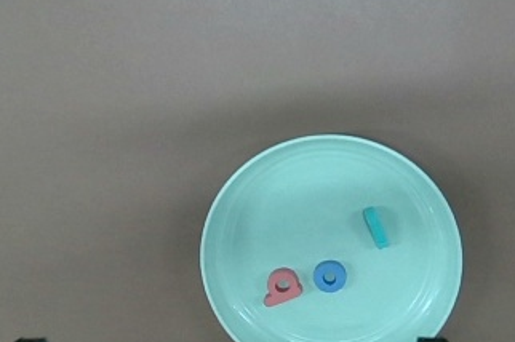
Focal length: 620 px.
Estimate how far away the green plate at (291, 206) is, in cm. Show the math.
Actual size ≈ 19.7 cm
Opposite edges: (200, 258), (461, 258)
Size in the image = 461 - 200 = 261 px
Distance from the camera = focal length * actual size / size in the image = 620 * 19.7 / 261 = 46.8 cm
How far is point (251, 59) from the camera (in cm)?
47.7
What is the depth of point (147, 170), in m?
0.497
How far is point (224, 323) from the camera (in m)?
0.483
